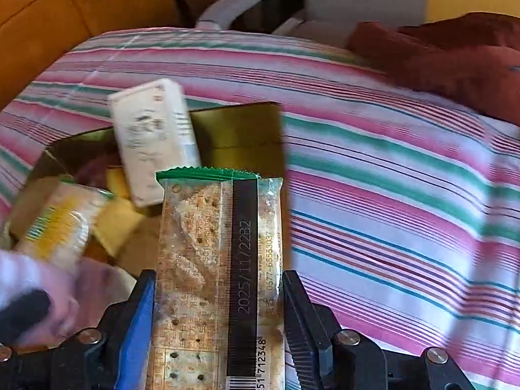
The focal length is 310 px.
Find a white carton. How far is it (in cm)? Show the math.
Location: (153, 128)
Endpoints: (120, 151), (193, 132)
Size in the image = sqrt((193 - 120)**2 + (151 - 132)**2) = 75 px
True size ~ 6.2 cm
Distance = focal length * true size / size in the image = 310 * 6.2 / 75 = 25.6 cm
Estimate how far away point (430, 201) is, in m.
0.213
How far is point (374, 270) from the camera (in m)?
0.198
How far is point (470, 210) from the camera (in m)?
0.200
